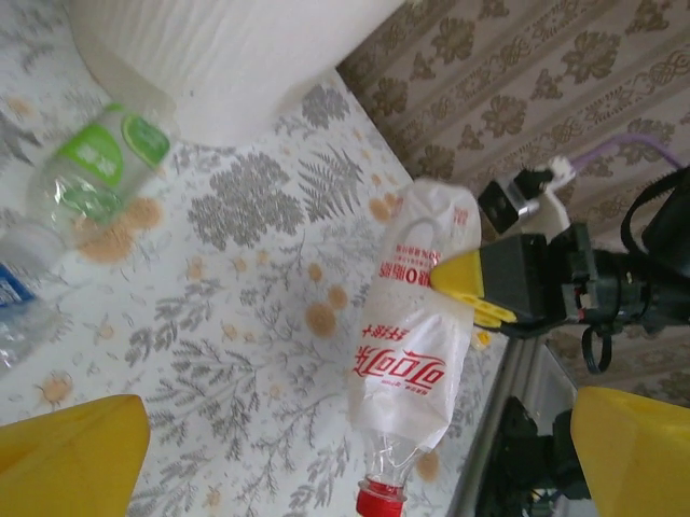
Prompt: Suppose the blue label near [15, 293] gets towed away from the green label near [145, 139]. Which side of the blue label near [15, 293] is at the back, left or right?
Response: right

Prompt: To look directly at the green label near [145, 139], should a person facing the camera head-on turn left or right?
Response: right

